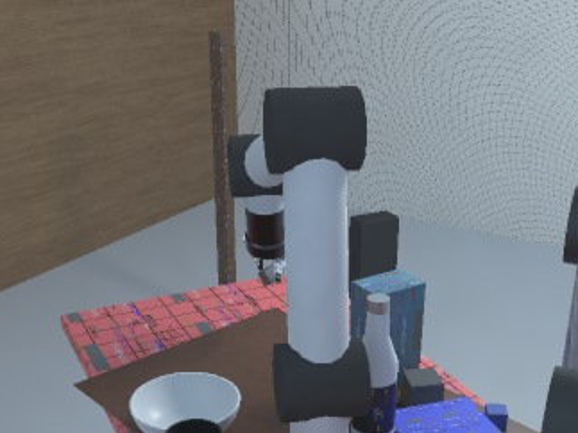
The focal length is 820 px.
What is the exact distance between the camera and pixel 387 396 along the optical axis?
3.516ft

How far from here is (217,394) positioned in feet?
3.955

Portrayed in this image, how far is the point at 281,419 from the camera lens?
37.91 inches

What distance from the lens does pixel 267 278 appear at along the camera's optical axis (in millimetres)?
1435

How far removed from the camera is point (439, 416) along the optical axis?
115.1 cm

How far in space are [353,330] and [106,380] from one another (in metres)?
0.406

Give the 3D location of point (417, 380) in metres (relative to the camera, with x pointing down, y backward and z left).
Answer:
(0.244, -1.204, -0.192)

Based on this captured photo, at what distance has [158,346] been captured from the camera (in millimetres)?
1418

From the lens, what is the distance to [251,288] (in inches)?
65.02

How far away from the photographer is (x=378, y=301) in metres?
1.044

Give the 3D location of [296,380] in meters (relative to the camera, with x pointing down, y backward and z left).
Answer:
(0.191, -0.940, -0.008)

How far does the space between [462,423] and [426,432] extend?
58mm

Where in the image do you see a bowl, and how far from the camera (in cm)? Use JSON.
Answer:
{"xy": [183, 401], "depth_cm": 121.2}
